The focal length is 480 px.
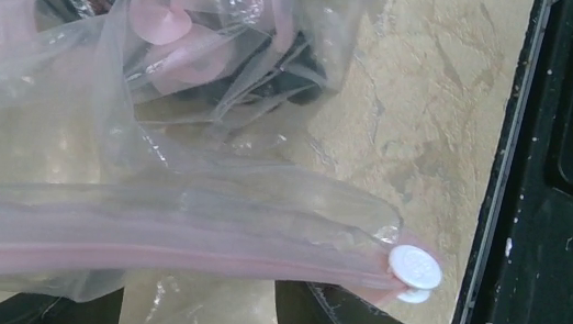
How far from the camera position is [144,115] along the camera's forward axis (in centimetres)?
20.4

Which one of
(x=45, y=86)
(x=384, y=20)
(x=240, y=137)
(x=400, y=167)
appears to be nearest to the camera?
(x=45, y=86)

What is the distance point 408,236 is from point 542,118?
119mm

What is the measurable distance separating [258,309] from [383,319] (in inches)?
5.19

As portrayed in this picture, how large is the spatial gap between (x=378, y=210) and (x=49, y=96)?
163mm

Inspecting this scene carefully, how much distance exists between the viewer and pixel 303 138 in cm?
24.1

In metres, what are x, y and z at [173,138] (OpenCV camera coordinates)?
(-0.053, -0.011, 0.216)

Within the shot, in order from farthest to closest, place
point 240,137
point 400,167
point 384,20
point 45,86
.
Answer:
1. point 384,20
2. point 400,167
3. point 240,137
4. point 45,86

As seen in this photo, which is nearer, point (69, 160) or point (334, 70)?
point (69, 160)

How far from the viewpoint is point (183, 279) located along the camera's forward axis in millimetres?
204

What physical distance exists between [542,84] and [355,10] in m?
0.122

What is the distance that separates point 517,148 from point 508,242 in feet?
0.181

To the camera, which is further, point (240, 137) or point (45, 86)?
point (240, 137)

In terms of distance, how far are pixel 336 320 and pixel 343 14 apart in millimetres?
216

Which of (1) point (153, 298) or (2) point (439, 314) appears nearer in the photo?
(1) point (153, 298)

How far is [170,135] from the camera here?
0.216 meters

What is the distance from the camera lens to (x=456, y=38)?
29.3 centimetres

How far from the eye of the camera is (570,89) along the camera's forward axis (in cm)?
29.7

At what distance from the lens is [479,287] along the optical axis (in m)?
0.251

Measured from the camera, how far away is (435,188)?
25.9 centimetres

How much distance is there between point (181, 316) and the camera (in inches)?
7.88

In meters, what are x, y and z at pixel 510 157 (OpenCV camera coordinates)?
(0.123, -0.002, 0.281)

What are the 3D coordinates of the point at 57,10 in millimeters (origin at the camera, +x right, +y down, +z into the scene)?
(-101, -67, 198)
